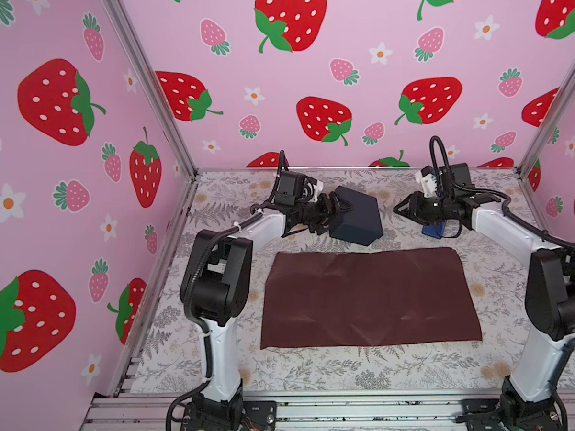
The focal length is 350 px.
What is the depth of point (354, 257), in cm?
101.5
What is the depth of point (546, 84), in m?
1.033
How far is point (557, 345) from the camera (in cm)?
54.4
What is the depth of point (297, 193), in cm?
84.0
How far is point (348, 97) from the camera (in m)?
1.063
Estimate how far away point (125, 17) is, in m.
0.855
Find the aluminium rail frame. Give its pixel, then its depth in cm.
(120, 428), 75.9 cm
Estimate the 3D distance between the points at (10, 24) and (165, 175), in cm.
56.8
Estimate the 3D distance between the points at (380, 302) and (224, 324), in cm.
47.2
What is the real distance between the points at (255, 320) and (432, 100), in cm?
81.2
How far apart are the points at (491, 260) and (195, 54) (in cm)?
101.0
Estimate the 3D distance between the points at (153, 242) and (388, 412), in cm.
79.4
